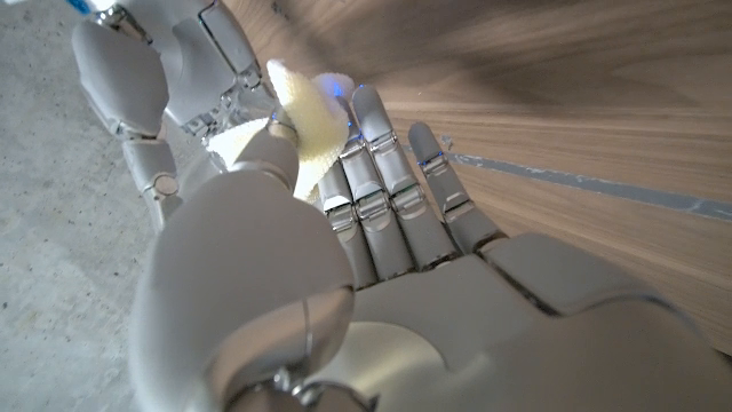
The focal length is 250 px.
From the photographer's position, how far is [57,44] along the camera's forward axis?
0.504 m

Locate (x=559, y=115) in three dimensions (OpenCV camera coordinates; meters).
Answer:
(0.134, -0.060, 0.171)

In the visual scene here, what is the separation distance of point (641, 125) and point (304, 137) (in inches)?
7.35

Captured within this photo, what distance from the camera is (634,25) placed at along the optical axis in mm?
112

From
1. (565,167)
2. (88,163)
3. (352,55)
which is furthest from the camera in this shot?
(88,163)

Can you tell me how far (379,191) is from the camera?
0.396 feet

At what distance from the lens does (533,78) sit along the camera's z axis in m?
0.161

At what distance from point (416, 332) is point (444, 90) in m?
0.210

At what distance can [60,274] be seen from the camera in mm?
592

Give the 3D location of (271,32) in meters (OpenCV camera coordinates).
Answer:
(-0.115, -0.214, 0.329)

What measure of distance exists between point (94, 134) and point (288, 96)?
73.5 centimetres

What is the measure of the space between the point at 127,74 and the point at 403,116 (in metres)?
0.239

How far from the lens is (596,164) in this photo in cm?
18.4

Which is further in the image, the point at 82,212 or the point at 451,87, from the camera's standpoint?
the point at 82,212

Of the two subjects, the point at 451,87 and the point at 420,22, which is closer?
the point at 420,22

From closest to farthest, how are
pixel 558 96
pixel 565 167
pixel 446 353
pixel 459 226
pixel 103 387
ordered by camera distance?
pixel 446 353
pixel 459 226
pixel 558 96
pixel 565 167
pixel 103 387

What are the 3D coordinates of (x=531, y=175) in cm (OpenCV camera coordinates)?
(16.1, -3.2, 24.0)

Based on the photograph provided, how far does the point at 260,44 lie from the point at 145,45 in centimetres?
24.0

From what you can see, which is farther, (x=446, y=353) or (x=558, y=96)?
(x=558, y=96)

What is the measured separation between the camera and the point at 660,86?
125 mm

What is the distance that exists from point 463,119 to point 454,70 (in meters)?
0.051

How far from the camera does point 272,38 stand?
13.39 inches

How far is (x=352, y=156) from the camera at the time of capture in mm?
130
